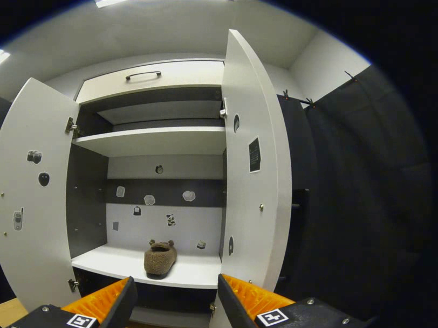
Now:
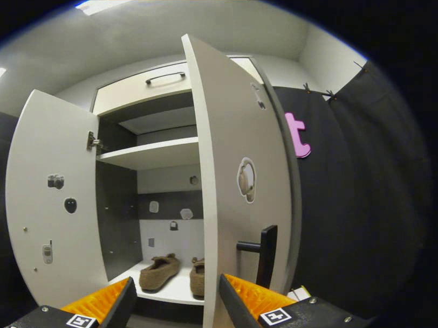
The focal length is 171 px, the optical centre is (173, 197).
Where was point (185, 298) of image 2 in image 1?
[138, 275]
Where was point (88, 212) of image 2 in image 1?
[59, 188]
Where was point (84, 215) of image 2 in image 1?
[55, 190]
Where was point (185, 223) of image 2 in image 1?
[148, 208]
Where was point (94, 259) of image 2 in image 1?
[59, 232]
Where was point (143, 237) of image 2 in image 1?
[108, 220]
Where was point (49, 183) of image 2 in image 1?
[29, 157]
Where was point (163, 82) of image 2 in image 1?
[141, 78]
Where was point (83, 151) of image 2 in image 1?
[61, 134]
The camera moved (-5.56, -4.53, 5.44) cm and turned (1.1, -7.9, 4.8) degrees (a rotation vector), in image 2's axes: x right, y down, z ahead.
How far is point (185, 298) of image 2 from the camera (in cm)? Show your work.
Match in image 1: (138, 275)
Lens distortion: too large to triangulate
Estimated depth ~ 42.2 cm
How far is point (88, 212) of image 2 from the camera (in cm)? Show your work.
Match in image 1: (59, 188)
Lens distortion: too large to triangulate
Estimated depth ~ 47.0 cm
